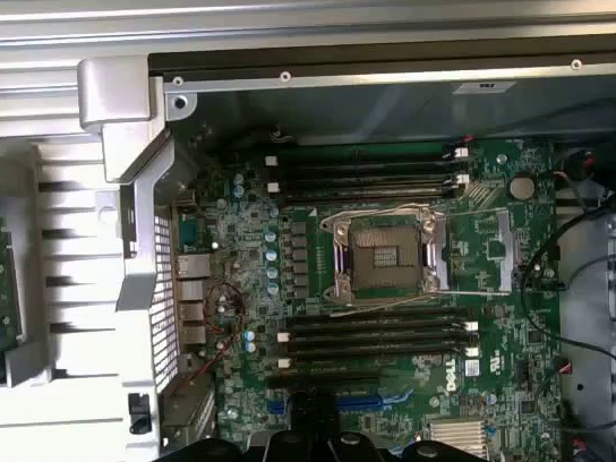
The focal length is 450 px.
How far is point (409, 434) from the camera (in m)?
0.363
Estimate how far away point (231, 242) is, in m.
0.357
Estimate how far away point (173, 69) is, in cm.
20.4
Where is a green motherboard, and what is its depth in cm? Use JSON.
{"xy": [370, 261], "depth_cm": 35.6}
